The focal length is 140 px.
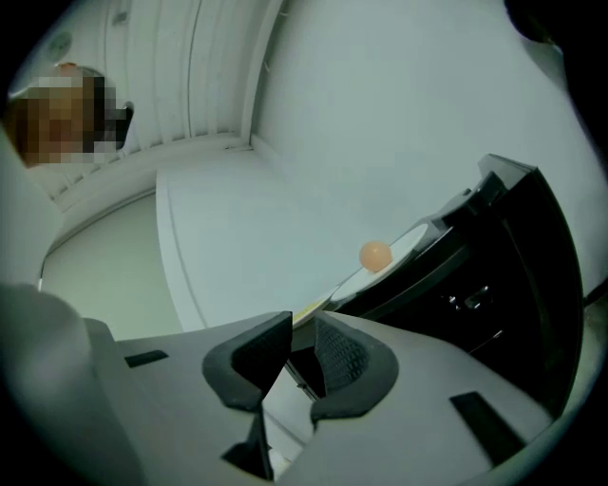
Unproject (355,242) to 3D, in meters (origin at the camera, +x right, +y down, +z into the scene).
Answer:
(0.354, 0.010, 0.937)

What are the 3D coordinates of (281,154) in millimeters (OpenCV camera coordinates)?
(-197, -788, 1175)

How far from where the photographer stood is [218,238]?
0.743 metres

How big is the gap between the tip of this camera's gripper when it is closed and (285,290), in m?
0.626

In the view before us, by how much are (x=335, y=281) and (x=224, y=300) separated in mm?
589

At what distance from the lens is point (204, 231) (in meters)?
0.739

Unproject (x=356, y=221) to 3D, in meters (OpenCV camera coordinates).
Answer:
(0.343, -0.126, 0.886)

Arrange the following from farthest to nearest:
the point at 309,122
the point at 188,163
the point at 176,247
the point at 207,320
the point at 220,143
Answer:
the point at 220,143
the point at 188,163
the point at 309,122
the point at 176,247
the point at 207,320

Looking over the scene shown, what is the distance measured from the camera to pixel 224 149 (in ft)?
4.229

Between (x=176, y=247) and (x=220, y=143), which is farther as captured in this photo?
(x=220, y=143)

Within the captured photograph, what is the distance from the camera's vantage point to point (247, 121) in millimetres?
1191

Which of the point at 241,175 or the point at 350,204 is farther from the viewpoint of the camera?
the point at 241,175

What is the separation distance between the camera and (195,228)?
72.9 centimetres

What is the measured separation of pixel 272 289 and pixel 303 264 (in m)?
0.225

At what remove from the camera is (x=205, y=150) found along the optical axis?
1186 millimetres

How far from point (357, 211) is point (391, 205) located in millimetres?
216

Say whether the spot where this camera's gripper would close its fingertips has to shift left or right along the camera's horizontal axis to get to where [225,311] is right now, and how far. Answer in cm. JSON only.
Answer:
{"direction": "left", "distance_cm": 34.1}

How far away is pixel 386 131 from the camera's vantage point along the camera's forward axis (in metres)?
0.543

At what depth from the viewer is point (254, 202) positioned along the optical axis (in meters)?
0.967

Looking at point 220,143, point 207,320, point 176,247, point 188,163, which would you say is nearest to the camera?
point 207,320

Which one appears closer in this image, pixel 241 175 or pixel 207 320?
pixel 207 320

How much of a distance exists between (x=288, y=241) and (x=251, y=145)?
133.2 centimetres

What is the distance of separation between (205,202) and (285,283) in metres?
0.758

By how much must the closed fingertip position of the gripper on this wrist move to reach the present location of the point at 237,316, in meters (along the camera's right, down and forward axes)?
(-0.289, 0.284, 0.457)

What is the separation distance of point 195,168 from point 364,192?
1.373 meters

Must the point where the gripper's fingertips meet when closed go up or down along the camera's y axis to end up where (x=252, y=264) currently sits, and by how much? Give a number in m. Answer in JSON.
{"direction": "down", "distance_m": 0.069}

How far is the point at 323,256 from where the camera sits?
86.9 cm
